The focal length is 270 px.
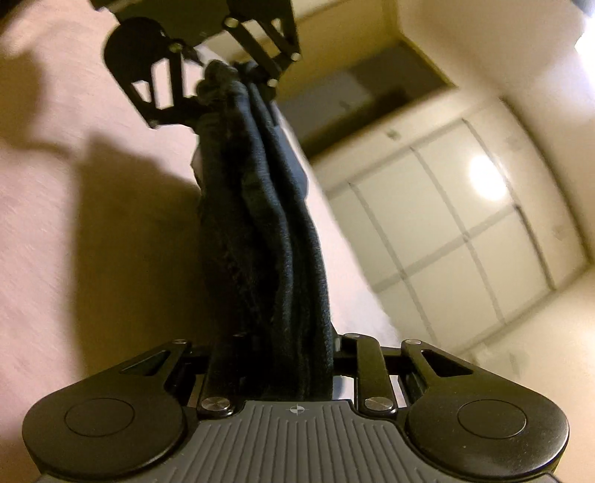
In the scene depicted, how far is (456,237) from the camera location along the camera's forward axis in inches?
70.41

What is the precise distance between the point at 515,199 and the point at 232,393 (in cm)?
242.6

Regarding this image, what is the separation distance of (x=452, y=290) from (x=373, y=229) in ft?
2.573

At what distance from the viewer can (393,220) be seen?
196.8cm

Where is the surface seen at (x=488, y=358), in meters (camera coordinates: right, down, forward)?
(1.463, 0.727, 1.512)

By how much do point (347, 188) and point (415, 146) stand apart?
2.211ft

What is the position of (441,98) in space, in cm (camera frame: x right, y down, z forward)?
(131.2, -139.8, 178.0)

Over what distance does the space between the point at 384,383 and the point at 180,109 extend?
8.59 inches

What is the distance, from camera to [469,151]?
1.716 metres

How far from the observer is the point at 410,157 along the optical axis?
190.3cm

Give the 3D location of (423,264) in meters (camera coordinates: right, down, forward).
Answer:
(1.012, 0.036, 1.884)

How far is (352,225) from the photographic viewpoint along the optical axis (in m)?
2.080

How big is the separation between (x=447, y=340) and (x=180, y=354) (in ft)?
7.263

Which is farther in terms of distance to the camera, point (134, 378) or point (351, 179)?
point (351, 179)

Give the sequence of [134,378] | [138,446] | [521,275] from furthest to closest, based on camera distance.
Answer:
[521,275] → [134,378] → [138,446]

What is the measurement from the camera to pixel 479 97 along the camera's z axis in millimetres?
1637

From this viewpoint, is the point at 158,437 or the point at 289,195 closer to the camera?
the point at 158,437

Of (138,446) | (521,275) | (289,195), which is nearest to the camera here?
(138,446)

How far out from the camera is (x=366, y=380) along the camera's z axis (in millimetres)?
66

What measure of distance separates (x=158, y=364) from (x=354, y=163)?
222.8 cm

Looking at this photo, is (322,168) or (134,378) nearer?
(134,378)

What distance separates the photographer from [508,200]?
5.274ft

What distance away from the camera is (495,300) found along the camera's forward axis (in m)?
1.664
